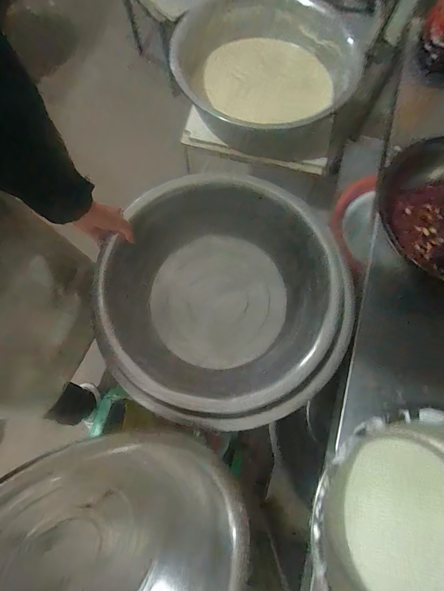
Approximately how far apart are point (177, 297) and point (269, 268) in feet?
0.799

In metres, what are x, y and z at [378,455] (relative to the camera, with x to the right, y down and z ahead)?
(0.281, 0.287, 0.530)

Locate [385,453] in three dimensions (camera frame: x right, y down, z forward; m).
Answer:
(0.291, 0.282, 0.528)

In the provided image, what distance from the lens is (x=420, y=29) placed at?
2.755 ft

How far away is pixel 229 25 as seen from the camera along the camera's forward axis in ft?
2.954

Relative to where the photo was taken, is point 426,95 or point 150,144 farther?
point 150,144

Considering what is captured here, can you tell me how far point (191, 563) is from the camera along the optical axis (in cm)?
53.1

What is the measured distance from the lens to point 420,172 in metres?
0.638

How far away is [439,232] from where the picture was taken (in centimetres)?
61.6

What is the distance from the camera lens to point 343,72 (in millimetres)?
758

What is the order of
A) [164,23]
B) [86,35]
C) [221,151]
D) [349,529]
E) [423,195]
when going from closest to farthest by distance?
1. [349,529]
2. [423,195]
3. [221,151]
4. [164,23]
5. [86,35]

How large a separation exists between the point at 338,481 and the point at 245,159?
0.826 meters

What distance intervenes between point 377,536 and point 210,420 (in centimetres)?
33.0

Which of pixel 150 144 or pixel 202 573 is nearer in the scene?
pixel 202 573

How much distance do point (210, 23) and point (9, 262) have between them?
3.243ft

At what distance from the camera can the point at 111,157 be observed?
1813 mm

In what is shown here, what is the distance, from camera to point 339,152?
1.191m

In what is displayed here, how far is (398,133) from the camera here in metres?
1.089

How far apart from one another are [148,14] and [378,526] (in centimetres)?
171.6

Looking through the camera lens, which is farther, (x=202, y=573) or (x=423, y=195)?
(x=423, y=195)

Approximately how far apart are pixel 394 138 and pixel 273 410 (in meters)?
1.126

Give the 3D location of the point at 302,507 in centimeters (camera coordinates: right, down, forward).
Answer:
(23.5, 62.0, 86.5)

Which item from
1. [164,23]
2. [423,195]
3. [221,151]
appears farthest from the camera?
[164,23]
